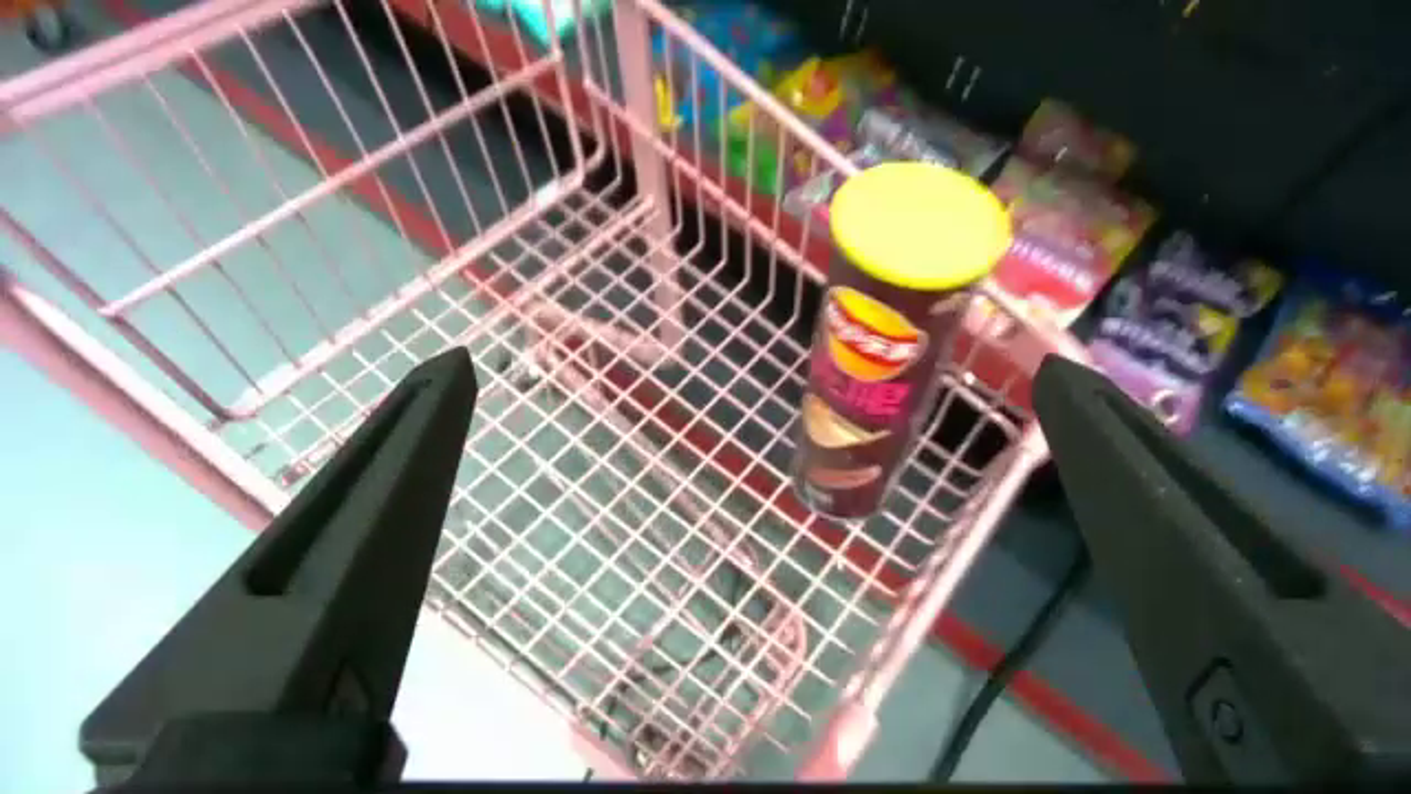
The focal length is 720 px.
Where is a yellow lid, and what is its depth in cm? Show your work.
Position in the image: (918, 221)
Opposite edges: (831, 220), (1011, 232)
Span in pixels = √((1011 - 831)² + (232 - 220)²) = 180 px
Real span ≈ 7.3 cm
Distance = focal length · real span / span in pixels = 720 · 7.3 / 180 = 29.2 cm
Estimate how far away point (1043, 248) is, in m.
0.675
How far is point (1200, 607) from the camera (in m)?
0.084
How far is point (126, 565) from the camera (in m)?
1.015
